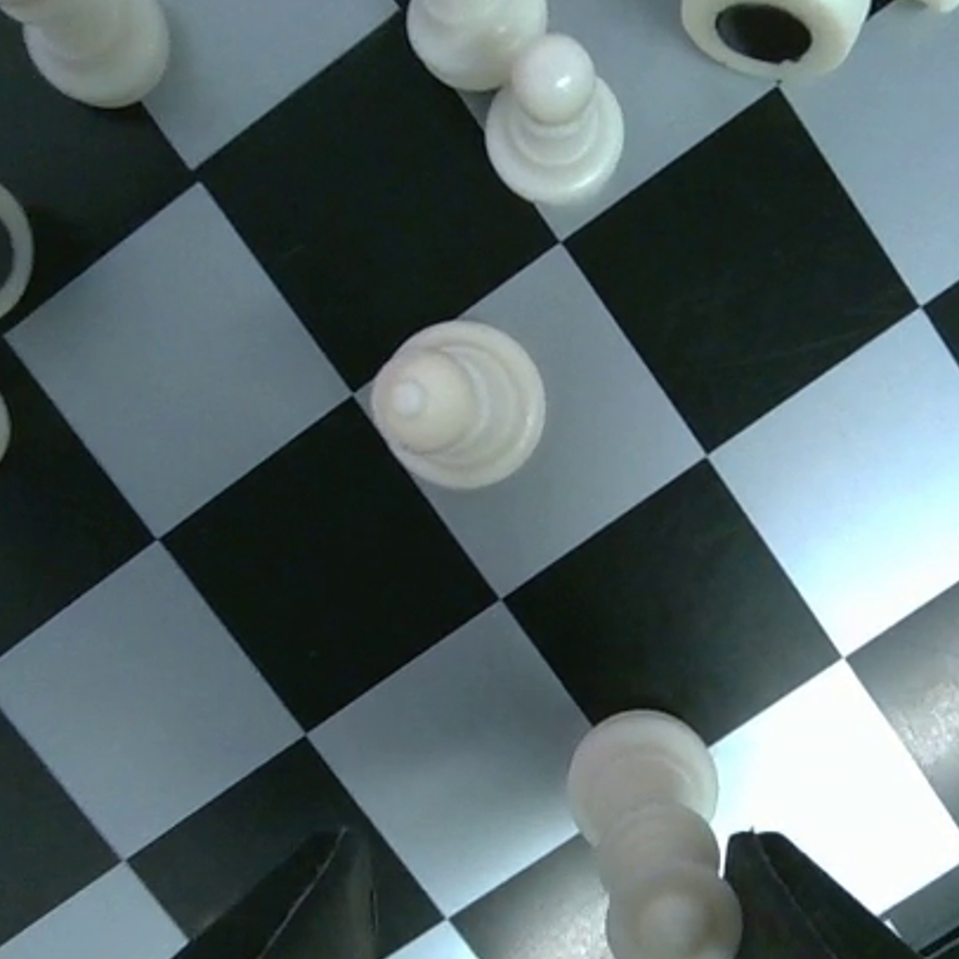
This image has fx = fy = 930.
Operator: what depth is the board at
[millimeters] Spell it out.
Robot: one hundred fifteen millimetres
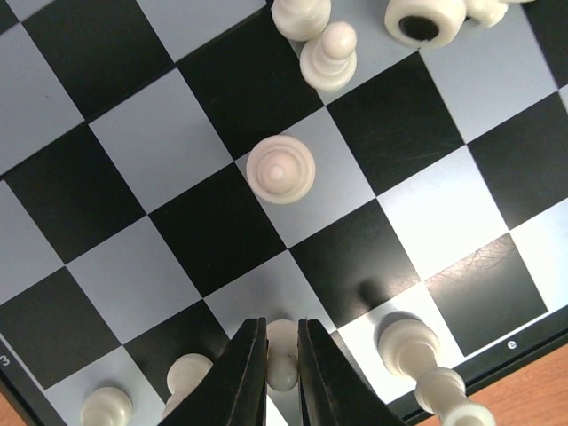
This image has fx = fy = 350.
Operator: what depth is the white pawn at <328, 58> at
[millimeters] Spell it out.
Robot: eighty-seven millimetres
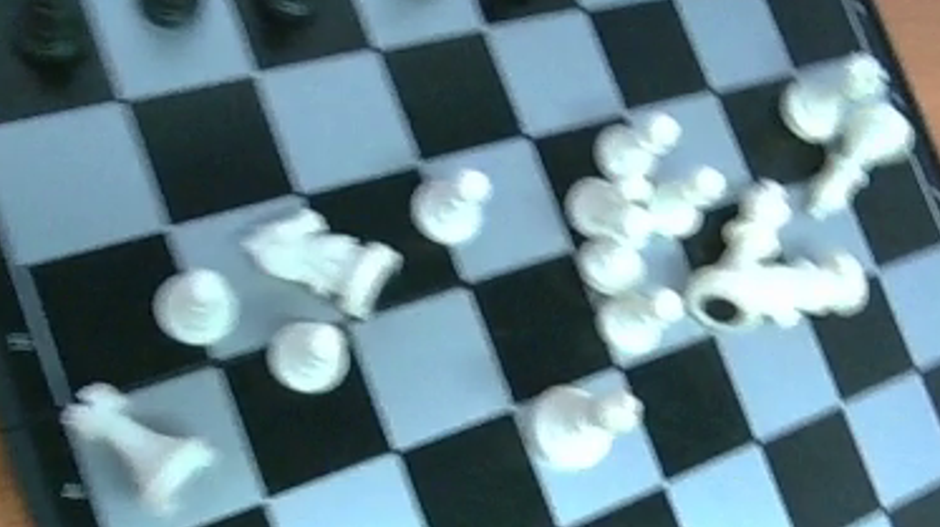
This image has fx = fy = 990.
Operator: what depth is the board at
[millimeters] Spell it out.
Robot: two hundred sixty-nine millimetres
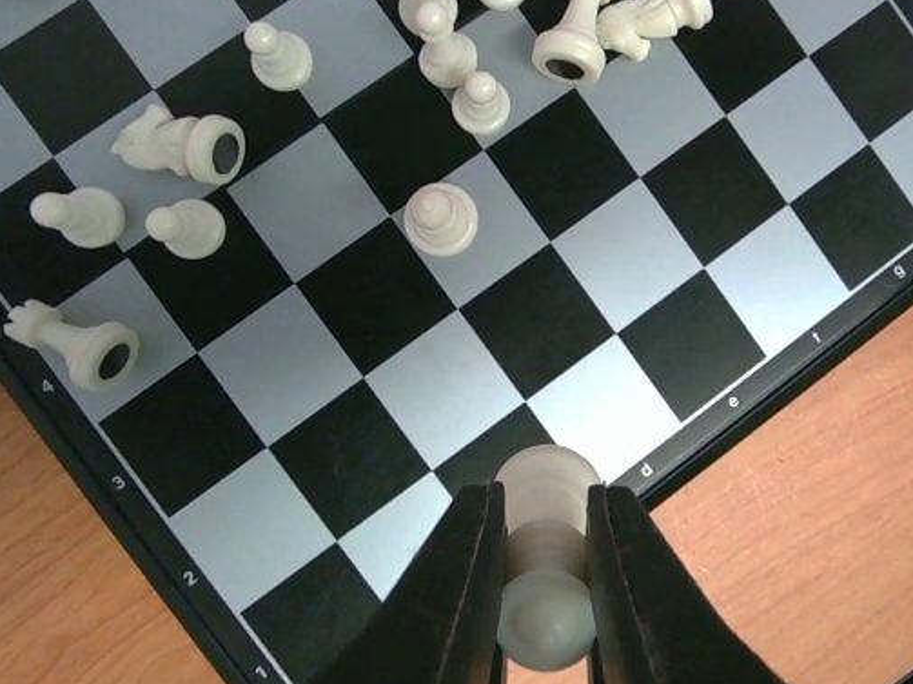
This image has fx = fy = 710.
Operator: what depth is the board at
[millimeters] Spell it out.
Robot: two hundred three millimetres
